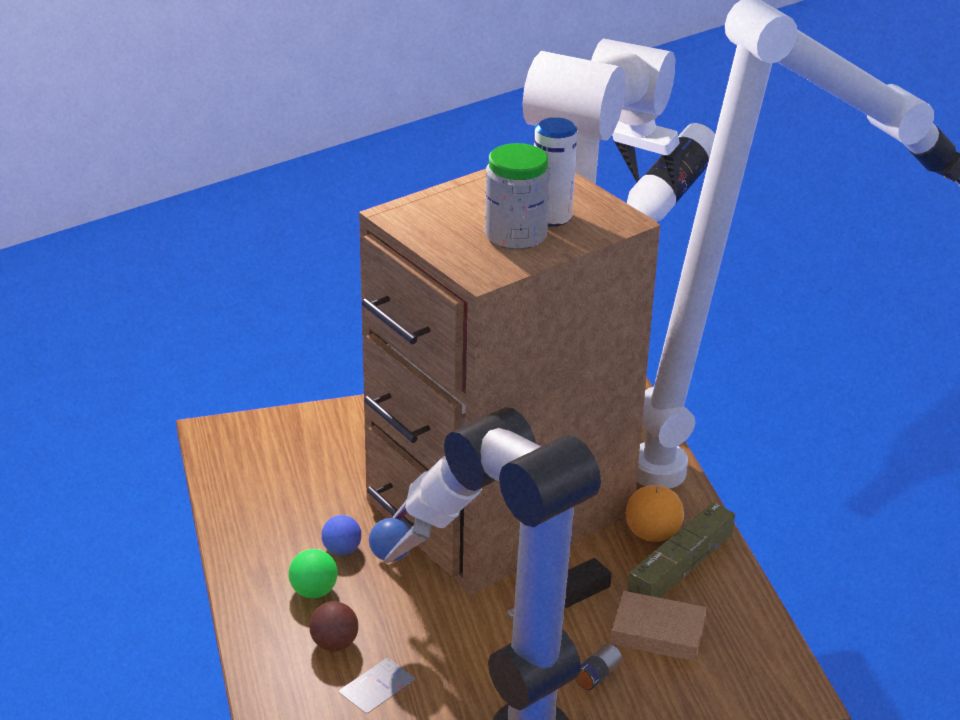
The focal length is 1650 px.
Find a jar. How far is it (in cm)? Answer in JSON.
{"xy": [517, 196], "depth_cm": 204.1}
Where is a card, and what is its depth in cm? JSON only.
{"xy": [377, 685], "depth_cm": 212.7}
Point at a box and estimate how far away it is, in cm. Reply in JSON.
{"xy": [658, 625], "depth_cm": 219.1}
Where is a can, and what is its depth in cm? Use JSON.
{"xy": [560, 165], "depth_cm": 208.7}
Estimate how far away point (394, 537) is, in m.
2.13
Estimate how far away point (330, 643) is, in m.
2.14
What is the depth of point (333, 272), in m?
4.23
